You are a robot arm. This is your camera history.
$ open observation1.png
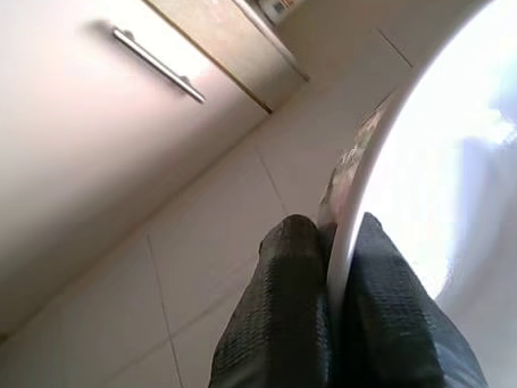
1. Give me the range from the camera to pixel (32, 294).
about 36.9 in
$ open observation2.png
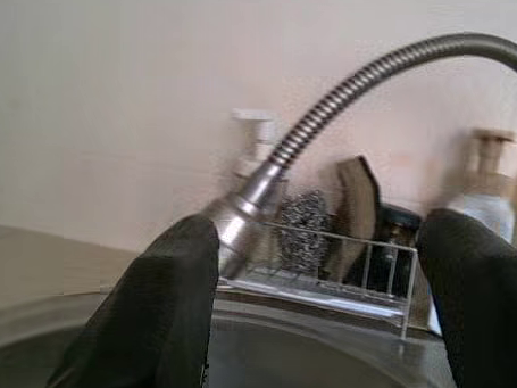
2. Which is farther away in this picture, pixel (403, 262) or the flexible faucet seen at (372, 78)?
pixel (403, 262)
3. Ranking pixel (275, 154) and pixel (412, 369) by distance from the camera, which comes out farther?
pixel (412, 369)
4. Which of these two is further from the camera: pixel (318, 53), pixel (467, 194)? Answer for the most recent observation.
pixel (318, 53)
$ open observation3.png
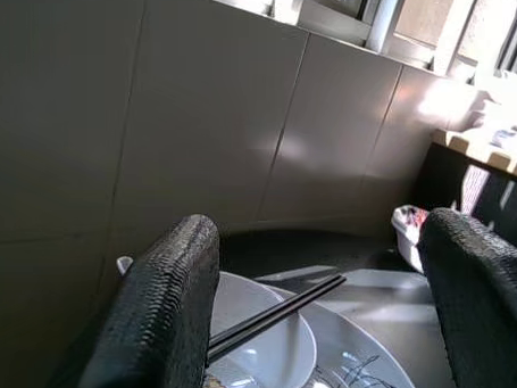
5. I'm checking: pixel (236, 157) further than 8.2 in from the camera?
yep
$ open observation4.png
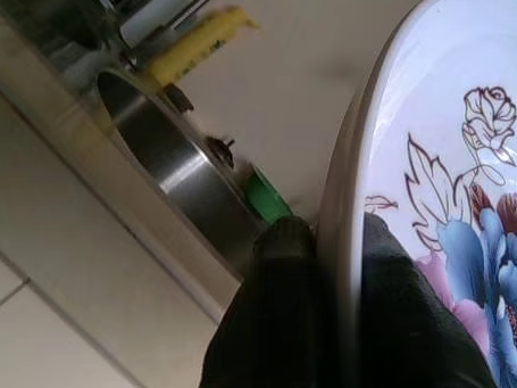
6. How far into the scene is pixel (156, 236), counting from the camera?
about 11.1 in
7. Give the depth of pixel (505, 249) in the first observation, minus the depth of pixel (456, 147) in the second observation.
-11.3 in
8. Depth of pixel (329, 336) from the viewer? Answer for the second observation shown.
about 15.6 in
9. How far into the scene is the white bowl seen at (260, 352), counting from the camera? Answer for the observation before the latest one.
about 11.8 in
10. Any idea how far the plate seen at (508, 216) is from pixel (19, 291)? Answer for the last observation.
about 10.5 in
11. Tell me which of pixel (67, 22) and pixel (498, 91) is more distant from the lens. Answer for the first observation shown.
pixel (67, 22)
